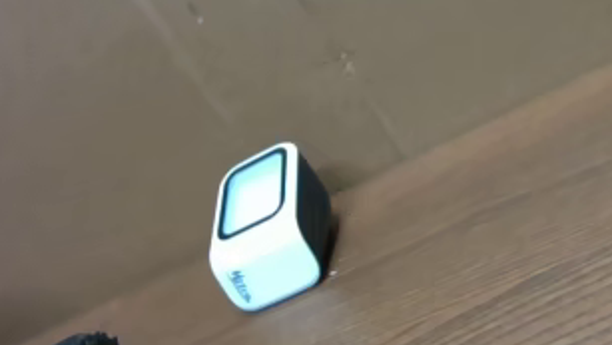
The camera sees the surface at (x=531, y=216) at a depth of 44.5 cm.
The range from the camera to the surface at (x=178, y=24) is 64.9 cm.
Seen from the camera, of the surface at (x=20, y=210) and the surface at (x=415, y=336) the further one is the surface at (x=20, y=210).
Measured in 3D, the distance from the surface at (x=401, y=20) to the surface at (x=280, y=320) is 28.5 cm.
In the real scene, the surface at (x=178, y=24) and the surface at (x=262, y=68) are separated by 8.9 cm, point to point.
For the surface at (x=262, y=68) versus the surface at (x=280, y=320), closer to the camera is the surface at (x=280, y=320).
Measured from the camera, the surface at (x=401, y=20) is 59.0 cm away.
